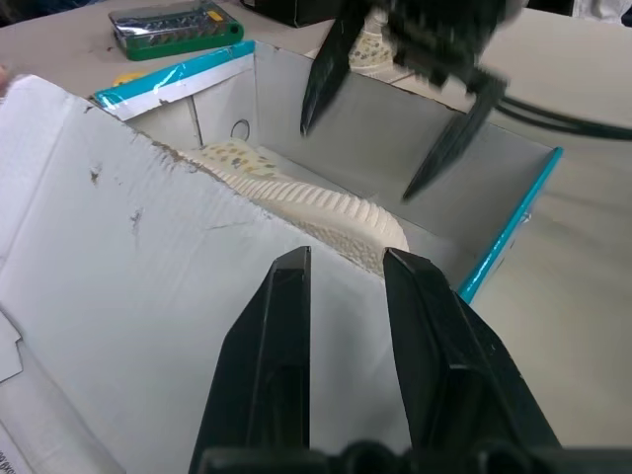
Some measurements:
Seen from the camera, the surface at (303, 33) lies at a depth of 518 millimeters.
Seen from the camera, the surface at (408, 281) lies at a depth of 79 millimeters.
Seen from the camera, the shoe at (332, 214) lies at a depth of 163 millimeters.
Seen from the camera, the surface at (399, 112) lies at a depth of 220 millimeters.
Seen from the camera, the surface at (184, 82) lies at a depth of 248 millimeters.
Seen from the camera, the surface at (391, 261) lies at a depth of 91 millimeters.
